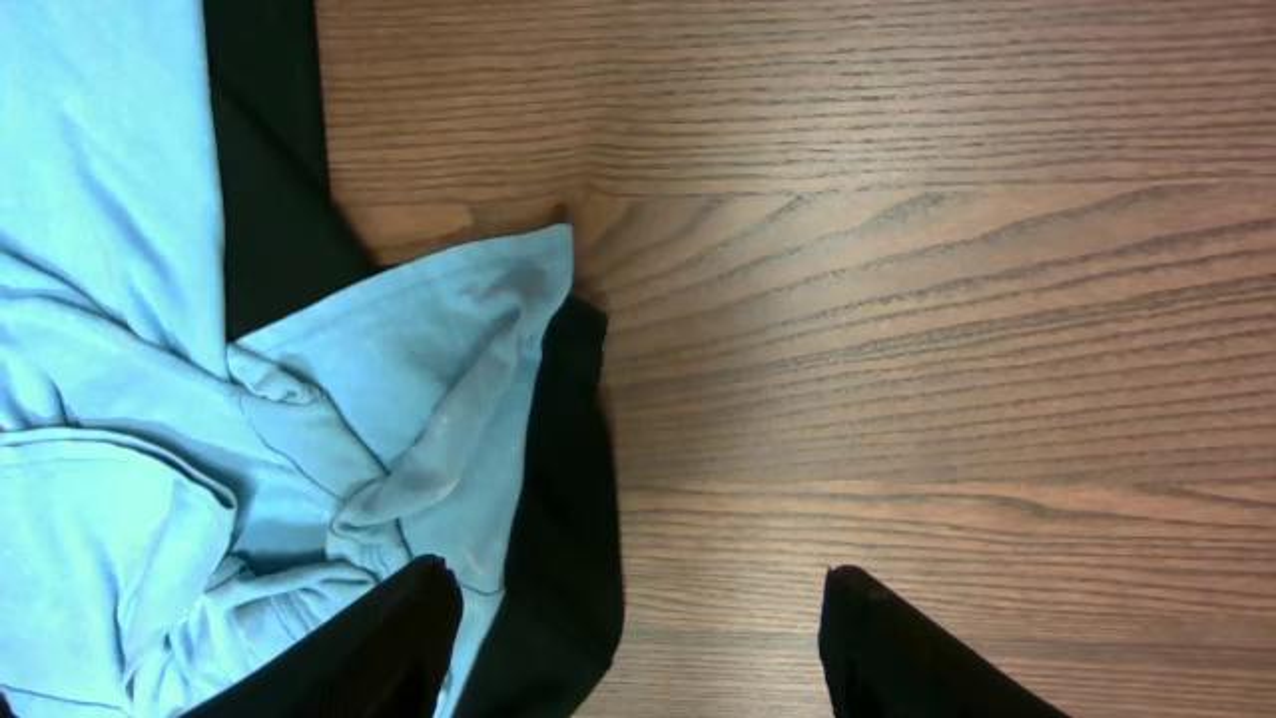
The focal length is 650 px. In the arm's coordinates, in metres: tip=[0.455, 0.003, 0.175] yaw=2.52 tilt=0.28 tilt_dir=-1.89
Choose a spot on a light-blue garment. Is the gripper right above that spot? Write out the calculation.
Light-blue garment: pixel (232, 477)
Spot straight below the gripper: (674, 361)
Error right in the picture ≈ -0.191 m
Error up in the picture ≈ -0.052 m
Picture right, in the arm's axes = (cos(yaw), sin(yaw)) = (cos(2.52), sin(2.52)) = (-0.813, 0.582)
Picture up, in the arm's axes = (-sin(yaw), cos(yaw)) = (-0.582, -0.813)
Move = error right · picture right + error up · picture up = -0.191 · (-0.813, 0.582) + (-0.052) · (-0.582, -0.813) = (0.186, -0.069) m
Goal = tip + move = (0.455, 0.003) + (0.186, -0.069) = (0.641, -0.066) m
Distance to move = √(0.186² + (-0.069)²) = 0.198 m
Lined up (within 0.02 m)? 0.198 ≥ 0.02, so no
